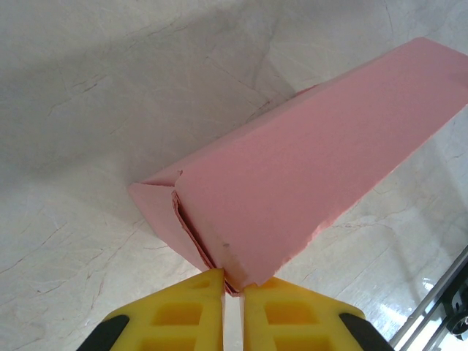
(1) How far laterally do the gripper fingers have to travel to be aligned with the pale pink die-cut card box at [239, 206]? Report lengths in mm.
Solution: About 2 mm to the right.
